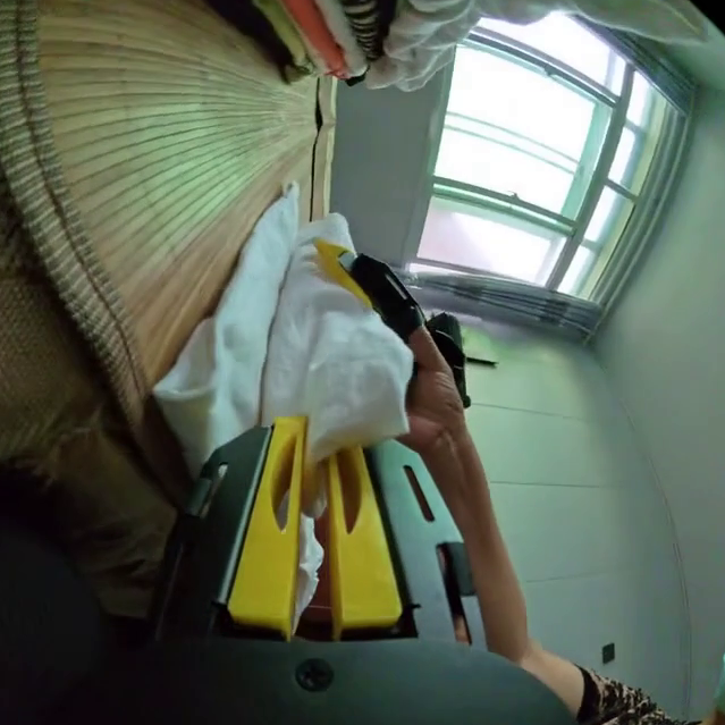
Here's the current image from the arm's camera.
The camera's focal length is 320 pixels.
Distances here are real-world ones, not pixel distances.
Euclidean distance the spot at pixel (369, 520) to the spot at pixel (418, 587): 0.02 m
lens-to-spot at pixel (521, 344) distance: 2.85 m
deeper of the spot at pixel (369, 520) and the spot at pixel (550, 258): the spot at pixel (550, 258)
sensor-to-spot at pixel (418, 587) distance: 0.06 m
depth at the spot at pixel (487, 242): 2.75 m
